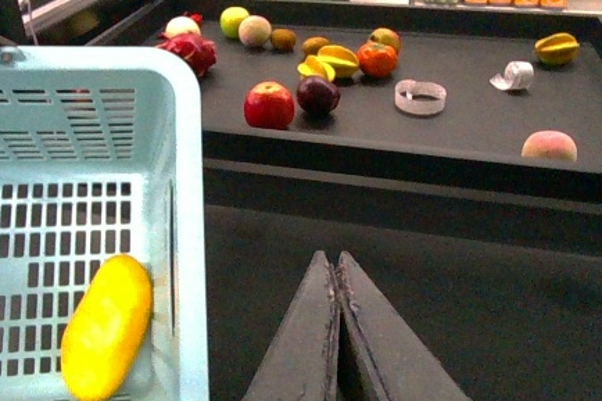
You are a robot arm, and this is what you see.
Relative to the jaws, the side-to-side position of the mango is 0.146 m left.
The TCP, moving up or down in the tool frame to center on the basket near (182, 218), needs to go 0.153 m down.
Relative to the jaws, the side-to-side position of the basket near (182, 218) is 0.068 m left.
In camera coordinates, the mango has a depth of 0.453 m.
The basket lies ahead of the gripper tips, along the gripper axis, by 0.209 m.
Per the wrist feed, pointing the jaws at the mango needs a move down.
